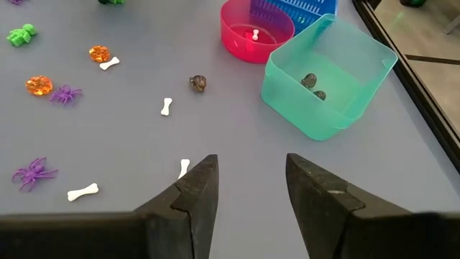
**Question:** What's the spacing between the jaw tips and the small dark trinket seen at (198, 79) in mm?
**Answer:** 221

**Question:** How does the arm need to move the fingertips, in the gripper frame, to reach the teal bin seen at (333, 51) in mm?
**Answer:** right 166, then up 40, then forward 322

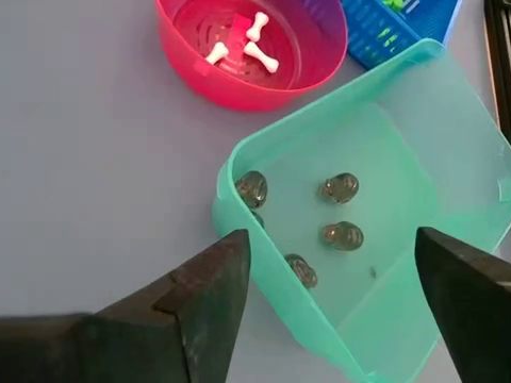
**Question:** What's the spacing between the jaw tips and the blue basket seen at (383, 30) in mm?
**Answer:** 194

**Question:** How does the arm need to move the fingertips, in the gripper frame, to reach the small white bone seen at (251, 49) in mm?
**Answer:** left 42, then up 63, then forward 150

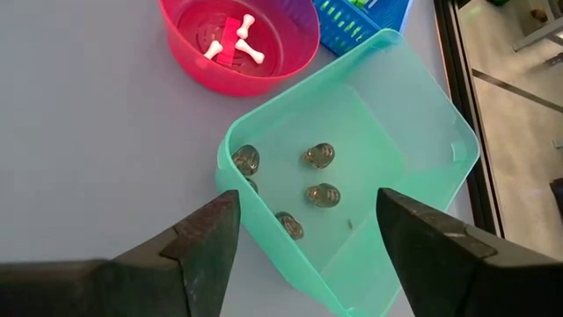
**Question:** What's the spacing between the jaw tips and the blue basket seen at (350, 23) in mm?
**Answer:** 194

**Question:** How does the arm need to move the fingertips, in the gripper frame, to reach the small white bone seen at (241, 45) in mm?
**Answer:** left 43, then up 60, then forward 151

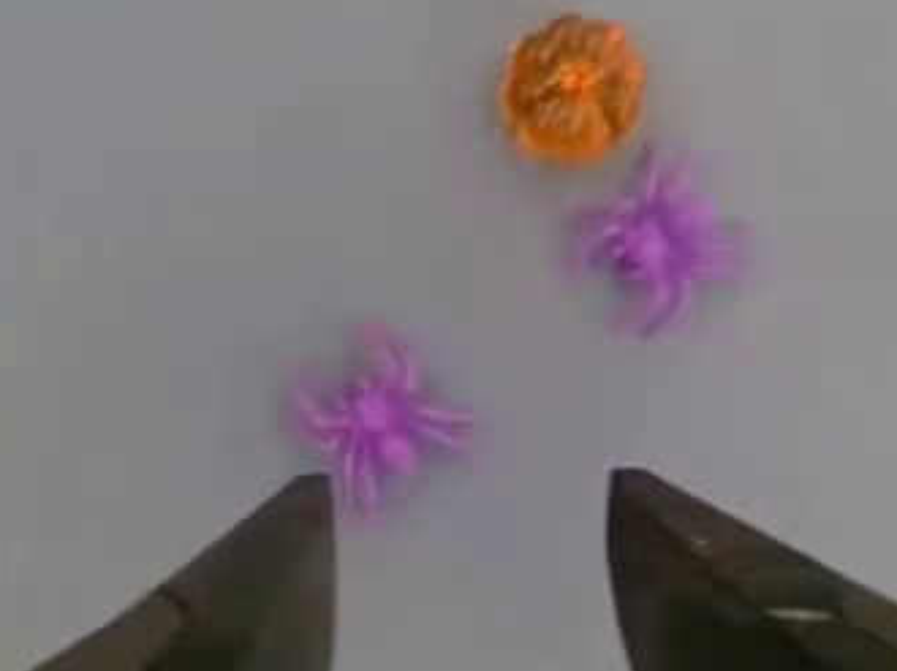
**Question:** What's the spacing between the jaw tips and the purple spider seen at (365, 419) in mm?
**Answer:** 50

